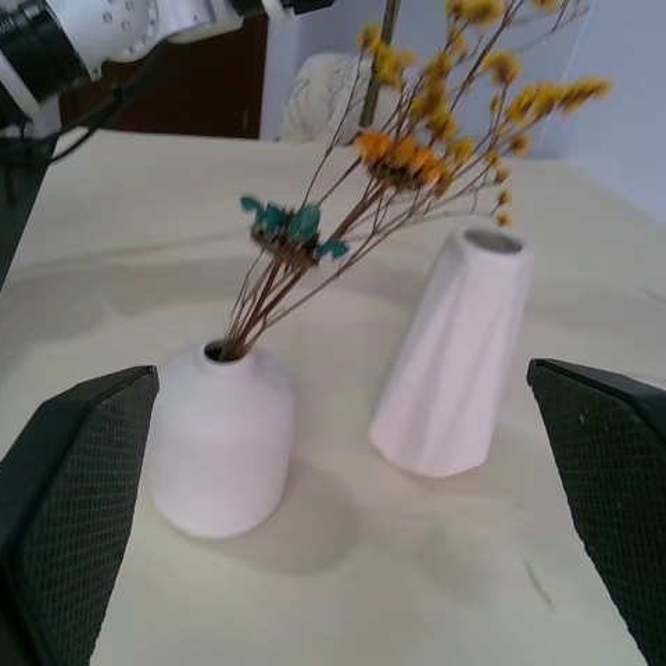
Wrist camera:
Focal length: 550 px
Roughly how long would you say the tall faceted vase is?
Options: 14.7 cm | 3.3 cm | 31.2 cm | 6.9 cm
Answer: 14.7 cm
Width across the tall faceted vase, please.
Options: 14.8 cm | 5.7 cm | 23.9 cm | 9.2 cm
Answer: 5.7 cm
